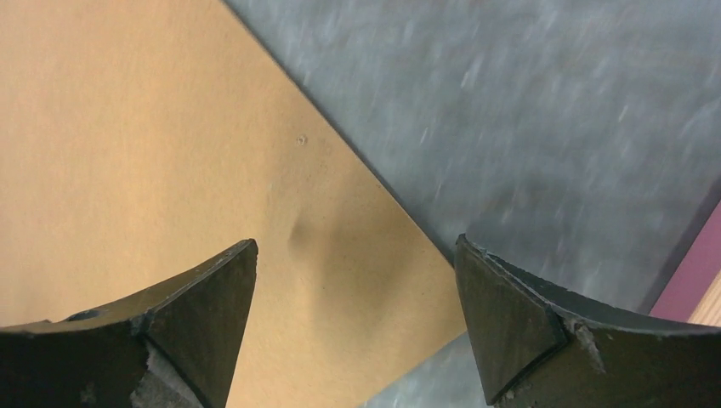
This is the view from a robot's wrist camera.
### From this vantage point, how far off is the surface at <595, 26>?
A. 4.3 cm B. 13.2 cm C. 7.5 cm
B.

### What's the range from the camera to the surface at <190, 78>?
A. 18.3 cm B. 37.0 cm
A.

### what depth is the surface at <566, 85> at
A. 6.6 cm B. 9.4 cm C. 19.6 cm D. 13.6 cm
D.

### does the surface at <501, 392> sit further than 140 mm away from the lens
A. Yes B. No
B.

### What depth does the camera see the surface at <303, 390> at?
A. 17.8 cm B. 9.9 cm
A.

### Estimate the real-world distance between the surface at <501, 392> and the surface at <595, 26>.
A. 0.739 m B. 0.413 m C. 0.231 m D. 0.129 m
D.

